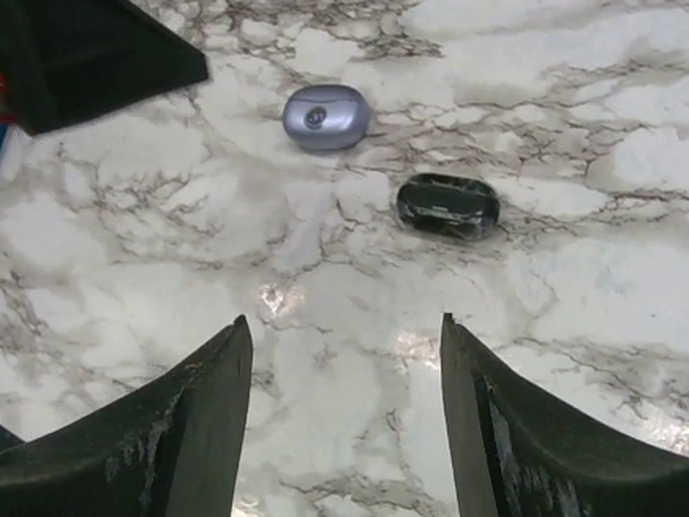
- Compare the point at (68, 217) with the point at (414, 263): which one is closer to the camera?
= point at (414, 263)
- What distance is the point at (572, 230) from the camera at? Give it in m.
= 0.377
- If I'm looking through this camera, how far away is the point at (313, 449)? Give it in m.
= 0.383
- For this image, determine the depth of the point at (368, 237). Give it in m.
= 0.422
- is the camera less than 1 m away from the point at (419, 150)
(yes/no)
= yes
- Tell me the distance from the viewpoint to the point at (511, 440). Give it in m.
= 0.082
